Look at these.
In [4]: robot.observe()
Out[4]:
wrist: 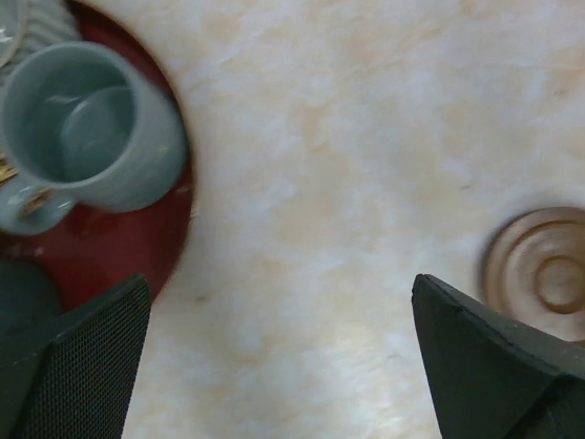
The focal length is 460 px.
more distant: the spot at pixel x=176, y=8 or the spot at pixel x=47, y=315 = The spot at pixel x=176, y=8.
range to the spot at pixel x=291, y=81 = 0.353 meters.
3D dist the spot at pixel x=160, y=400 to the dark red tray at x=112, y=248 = 0.121 meters.
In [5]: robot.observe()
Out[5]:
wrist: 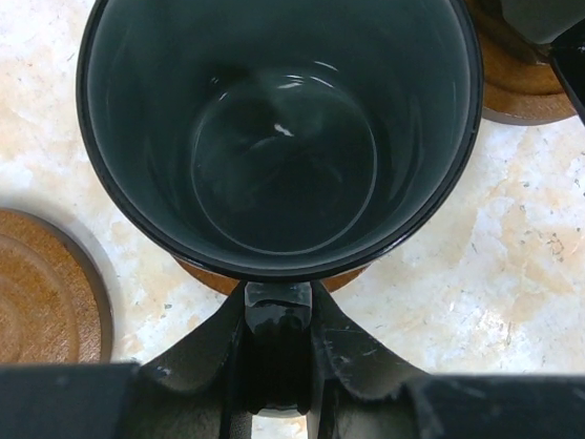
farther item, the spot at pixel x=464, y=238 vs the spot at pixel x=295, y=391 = The spot at pixel x=464, y=238.
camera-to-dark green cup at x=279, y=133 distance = 0.176 meters.
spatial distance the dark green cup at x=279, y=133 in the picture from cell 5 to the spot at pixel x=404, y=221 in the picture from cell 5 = 0.087 meters.
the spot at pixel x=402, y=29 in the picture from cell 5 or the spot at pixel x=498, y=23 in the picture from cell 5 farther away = The spot at pixel x=498, y=23 in the picture from cell 5.
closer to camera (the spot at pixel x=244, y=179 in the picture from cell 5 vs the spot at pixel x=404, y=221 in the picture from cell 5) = The spot at pixel x=404, y=221 in the picture from cell 5.
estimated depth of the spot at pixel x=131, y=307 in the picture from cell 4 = 0.128 meters.
